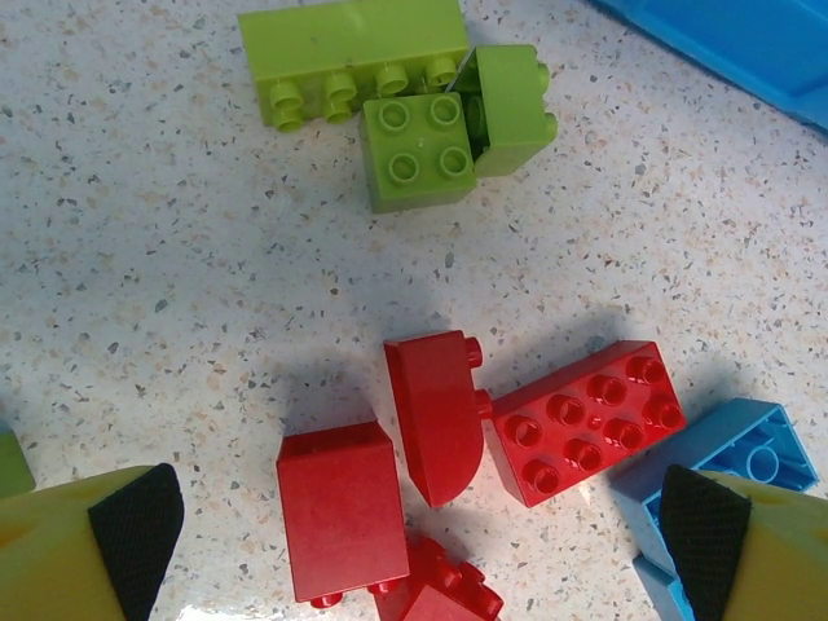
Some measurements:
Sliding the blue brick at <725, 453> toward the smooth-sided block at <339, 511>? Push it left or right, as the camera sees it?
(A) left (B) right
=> (A)
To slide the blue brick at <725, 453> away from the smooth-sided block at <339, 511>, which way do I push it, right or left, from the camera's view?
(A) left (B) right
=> (B)
